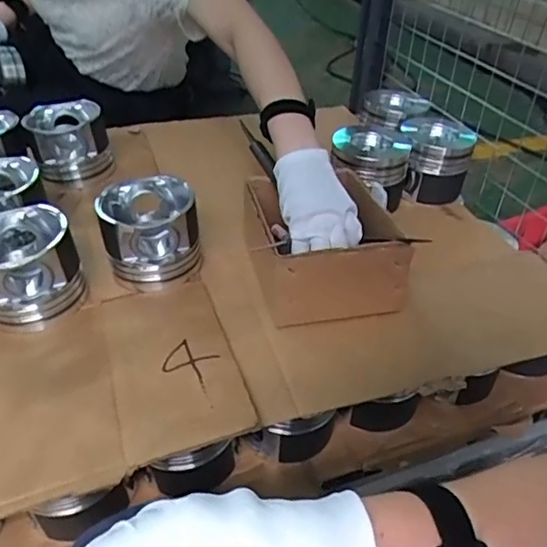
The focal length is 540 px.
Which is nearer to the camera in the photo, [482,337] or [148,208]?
[148,208]

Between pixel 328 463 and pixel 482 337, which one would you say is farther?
pixel 482 337

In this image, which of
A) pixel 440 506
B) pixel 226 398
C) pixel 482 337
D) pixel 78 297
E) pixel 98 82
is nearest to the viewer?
pixel 440 506

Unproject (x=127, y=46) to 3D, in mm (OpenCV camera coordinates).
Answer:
(-249, -387, 921)

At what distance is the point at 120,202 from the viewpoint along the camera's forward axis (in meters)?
0.641

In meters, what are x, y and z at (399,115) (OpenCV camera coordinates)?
(0.200, -0.251, 0.860)

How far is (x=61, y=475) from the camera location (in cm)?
46.0

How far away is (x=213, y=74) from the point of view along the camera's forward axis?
3.647ft

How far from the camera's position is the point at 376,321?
2.029ft

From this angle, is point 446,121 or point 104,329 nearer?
point 104,329

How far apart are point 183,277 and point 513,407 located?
43.3 cm

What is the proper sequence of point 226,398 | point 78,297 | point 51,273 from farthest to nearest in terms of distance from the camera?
1. point 78,297
2. point 51,273
3. point 226,398

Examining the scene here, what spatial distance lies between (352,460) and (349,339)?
0.132 m

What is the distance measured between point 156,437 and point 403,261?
30.6 cm

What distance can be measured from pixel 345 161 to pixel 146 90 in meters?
0.503

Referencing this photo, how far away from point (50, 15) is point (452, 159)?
0.737 metres

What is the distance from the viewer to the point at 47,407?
1.678 ft

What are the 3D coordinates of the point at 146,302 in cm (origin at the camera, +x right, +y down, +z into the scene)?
(-14.6, 3.3, 62.2)

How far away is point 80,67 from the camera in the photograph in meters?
1.022

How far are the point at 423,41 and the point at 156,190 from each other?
0.500 m

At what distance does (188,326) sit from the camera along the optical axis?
1.914 feet

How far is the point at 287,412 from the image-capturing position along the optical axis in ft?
1.708

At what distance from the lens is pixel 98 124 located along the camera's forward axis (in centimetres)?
79.4
